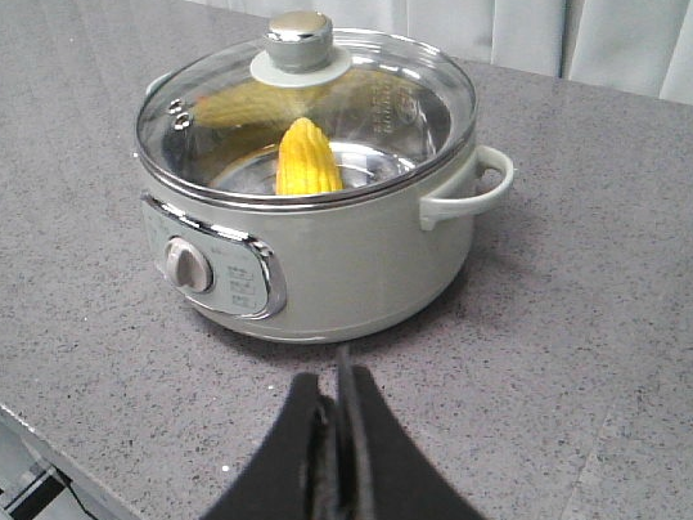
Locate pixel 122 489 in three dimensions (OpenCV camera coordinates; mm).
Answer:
(-134, 138, 381)

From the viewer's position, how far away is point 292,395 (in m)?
0.102

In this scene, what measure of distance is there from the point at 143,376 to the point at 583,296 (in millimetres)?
326

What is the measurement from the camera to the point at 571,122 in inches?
26.31

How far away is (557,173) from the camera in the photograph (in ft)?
1.979

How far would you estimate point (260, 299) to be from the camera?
39.5 centimetres

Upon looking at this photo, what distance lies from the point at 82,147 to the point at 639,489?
60.9 cm

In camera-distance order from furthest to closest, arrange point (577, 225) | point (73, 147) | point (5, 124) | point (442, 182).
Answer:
point (5, 124) → point (73, 147) → point (577, 225) → point (442, 182)

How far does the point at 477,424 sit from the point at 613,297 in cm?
15.7

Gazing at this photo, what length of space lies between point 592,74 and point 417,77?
0.332m

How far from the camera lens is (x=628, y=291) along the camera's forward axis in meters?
0.484

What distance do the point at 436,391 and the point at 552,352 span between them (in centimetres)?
8.8

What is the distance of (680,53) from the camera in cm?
65.9

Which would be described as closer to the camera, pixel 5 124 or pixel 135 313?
pixel 135 313

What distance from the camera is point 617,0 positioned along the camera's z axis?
661 mm

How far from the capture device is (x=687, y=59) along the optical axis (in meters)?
0.661

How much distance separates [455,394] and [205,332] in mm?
188

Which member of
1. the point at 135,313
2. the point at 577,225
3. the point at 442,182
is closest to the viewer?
the point at 442,182

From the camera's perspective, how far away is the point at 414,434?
0.401m

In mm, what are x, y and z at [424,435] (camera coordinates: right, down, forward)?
(49, 109, 399)

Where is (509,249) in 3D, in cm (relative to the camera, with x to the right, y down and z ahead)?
(13.4, -0.9, 52.7)

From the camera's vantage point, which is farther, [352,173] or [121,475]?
[352,173]

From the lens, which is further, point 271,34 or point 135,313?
point 135,313
